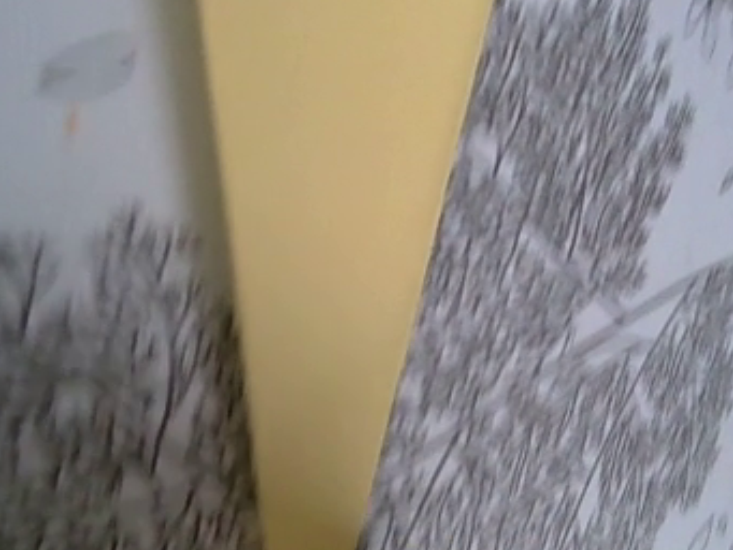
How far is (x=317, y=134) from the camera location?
7.4cm

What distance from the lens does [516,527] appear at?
0.106 metres

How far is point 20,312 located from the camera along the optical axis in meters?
0.065

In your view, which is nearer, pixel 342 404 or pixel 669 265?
pixel 342 404

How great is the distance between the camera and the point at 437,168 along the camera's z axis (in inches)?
3.24

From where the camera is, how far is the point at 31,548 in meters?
0.069

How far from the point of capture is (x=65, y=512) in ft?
0.229

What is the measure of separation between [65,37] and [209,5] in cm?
1.1

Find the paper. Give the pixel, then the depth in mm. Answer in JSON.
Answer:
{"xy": [338, 117], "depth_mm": 75}

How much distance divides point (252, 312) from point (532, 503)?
2.03 inches

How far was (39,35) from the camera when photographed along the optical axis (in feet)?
0.202

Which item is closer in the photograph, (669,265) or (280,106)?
(280,106)

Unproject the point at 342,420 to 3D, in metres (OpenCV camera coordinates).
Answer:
(-0.002, 0.014, 0.082)

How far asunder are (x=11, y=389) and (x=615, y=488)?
0.083 m

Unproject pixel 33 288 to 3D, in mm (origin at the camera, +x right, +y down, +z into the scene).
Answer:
(-26, 1, 65)

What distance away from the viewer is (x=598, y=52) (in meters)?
0.097

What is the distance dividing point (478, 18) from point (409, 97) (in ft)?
0.036

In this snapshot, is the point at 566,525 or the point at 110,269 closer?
the point at 110,269
